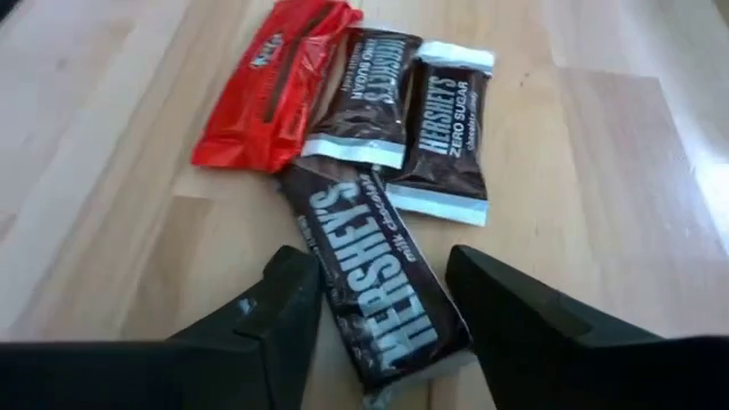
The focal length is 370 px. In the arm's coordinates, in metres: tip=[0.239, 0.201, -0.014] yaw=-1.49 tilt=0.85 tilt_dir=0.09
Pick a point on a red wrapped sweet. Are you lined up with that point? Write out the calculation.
Red wrapped sweet: at (273, 84)
Where the gripper would land, going straight down: (398, 266)
Offset right in the image ≈ -0.039 m
Offset up in the image ≈ 0.057 m
Image right, in the arm's axes = (cos(yaw), sin(yaw)) = (cos(-1.49), sin(-1.49)) = (0.081, -0.997)
Image up, in the arm's axes = (-sin(yaw), cos(yaw)) = (0.997, 0.081)
Move = offset right × image right + offset up × image up = -0.039 × (0.081, -0.997) + 0.057 × (0.997, 0.081) = (0.054, 0.044) m
New position = tip + move = (0.239, 0.201) + (0.054, 0.044) = (0.293, 0.245) m
Length of the move = √(0.054² + 0.044²) = 0.070 m
Lined up (within 0.02 m)? 0.070 ≥ 0.02, so no
